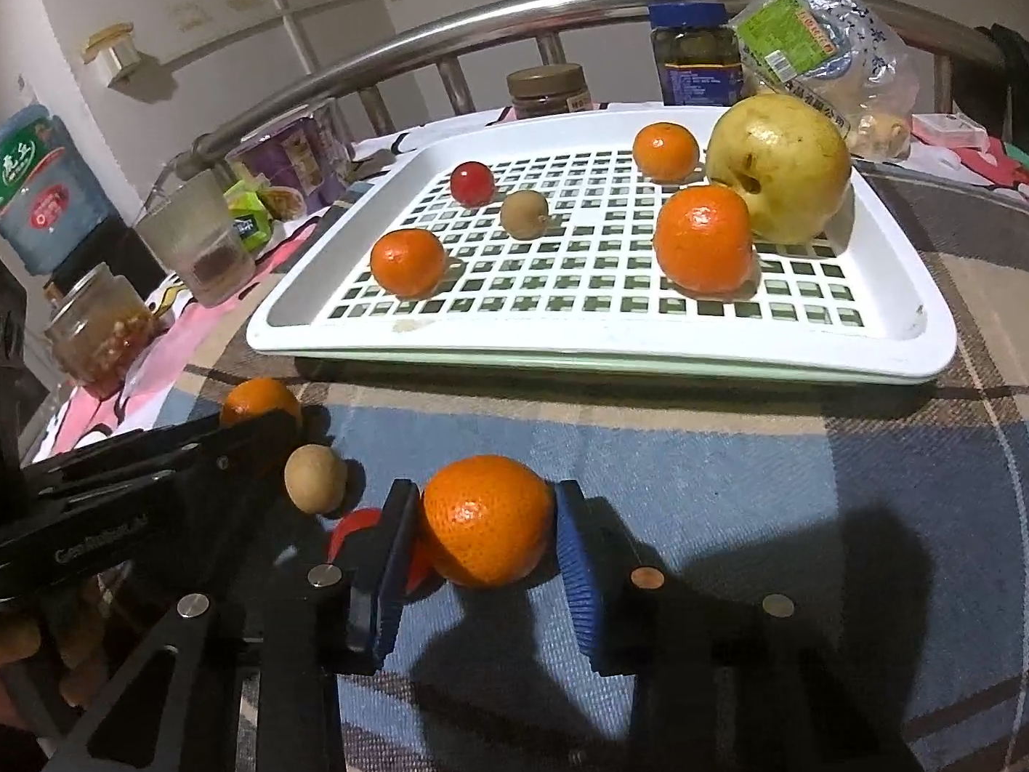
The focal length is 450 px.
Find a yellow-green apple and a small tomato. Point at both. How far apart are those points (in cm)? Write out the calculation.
Yellow-green apple: pixel (779, 165), depth ≈ 12.8 cm
Small tomato: pixel (471, 183), depth ≈ 26.1 cm
Difference in the image plane ≈ 12.6 cm
Depth difference = 26.1 − 12.8 = 13.3 cm
Distance = √(difference in the image plane² + depth difference²) = √(12.6² + 13.3²) = 18.3 cm
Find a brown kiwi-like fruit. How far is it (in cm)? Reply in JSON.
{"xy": [525, 214], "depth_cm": 21.7}
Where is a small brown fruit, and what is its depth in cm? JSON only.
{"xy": [315, 477], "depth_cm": 15.0}
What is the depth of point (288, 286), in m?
0.230
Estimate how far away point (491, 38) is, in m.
0.442
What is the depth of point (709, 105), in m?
0.256
